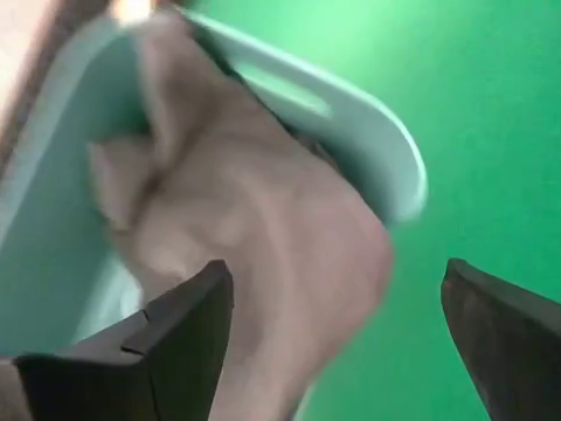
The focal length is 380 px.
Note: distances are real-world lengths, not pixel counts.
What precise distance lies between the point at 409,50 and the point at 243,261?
223mm

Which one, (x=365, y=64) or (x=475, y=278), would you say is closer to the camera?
(x=475, y=278)

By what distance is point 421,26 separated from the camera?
0.306 m

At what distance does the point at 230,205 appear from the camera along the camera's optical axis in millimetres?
227

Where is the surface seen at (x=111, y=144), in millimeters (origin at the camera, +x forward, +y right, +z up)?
(220, -96, 37)

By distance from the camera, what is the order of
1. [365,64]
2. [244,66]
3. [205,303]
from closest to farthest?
[205,303]
[244,66]
[365,64]

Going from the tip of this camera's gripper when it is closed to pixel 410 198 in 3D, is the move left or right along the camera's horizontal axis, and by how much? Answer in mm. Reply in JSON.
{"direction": "right", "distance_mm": 53}

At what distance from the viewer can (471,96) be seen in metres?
0.309

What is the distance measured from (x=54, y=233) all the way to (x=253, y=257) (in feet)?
0.369

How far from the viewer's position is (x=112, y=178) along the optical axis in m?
0.225

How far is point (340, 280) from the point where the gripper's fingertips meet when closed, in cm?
10.2

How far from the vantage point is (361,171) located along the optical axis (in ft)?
0.783

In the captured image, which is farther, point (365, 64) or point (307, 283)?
point (365, 64)

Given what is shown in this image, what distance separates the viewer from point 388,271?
0.208 metres

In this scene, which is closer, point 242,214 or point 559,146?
point 242,214

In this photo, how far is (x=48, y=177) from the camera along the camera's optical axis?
0.651 feet

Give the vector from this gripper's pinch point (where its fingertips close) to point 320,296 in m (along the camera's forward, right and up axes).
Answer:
(0.100, 0.006, -0.028)

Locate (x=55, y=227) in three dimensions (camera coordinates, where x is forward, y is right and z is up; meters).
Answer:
(0.218, -0.126, -0.010)

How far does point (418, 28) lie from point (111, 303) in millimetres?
324

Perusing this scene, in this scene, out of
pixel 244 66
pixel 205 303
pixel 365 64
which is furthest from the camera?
pixel 365 64

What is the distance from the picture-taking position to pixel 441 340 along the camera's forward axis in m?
0.318

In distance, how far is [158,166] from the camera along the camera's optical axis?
0.251m

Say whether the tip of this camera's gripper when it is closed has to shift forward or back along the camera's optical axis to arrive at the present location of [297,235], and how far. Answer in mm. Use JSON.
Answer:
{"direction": "forward", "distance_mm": 105}

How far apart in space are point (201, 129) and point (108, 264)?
11.9 cm

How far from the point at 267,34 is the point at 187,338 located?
0.285 m

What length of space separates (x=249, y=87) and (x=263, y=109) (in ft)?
0.066

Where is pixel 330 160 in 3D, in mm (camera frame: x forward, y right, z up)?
(241, 32, 32)
